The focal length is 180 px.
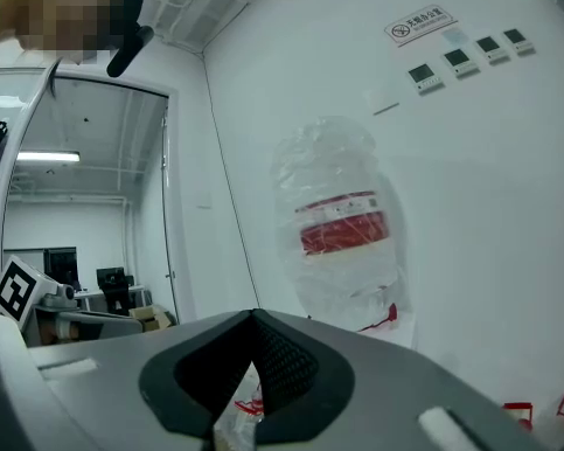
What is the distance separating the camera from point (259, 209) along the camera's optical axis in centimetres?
79.3

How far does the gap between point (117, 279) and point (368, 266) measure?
3.831m

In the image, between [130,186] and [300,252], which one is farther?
[130,186]

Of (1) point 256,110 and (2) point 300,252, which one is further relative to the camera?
(1) point 256,110

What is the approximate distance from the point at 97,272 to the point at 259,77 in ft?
13.983

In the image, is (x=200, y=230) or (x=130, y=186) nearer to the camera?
(x=200, y=230)

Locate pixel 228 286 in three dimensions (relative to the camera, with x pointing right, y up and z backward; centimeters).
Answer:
(-30.7, -36.0, -96.1)

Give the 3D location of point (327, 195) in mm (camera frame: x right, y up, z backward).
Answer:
(87, 56, -333)

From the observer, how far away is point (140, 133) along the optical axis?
220.0 cm

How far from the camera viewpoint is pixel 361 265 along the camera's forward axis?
314 mm

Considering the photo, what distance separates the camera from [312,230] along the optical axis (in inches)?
13.69

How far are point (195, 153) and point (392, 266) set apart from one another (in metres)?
1.207

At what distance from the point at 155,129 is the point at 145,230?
6.109 feet

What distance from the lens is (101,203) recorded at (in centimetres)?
273.7

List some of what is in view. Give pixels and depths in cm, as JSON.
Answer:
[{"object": "bottle", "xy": [339, 227], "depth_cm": 32.6}]

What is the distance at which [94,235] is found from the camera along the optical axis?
99.93 inches

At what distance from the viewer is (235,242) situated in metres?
0.911

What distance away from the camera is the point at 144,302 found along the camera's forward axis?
2825 millimetres
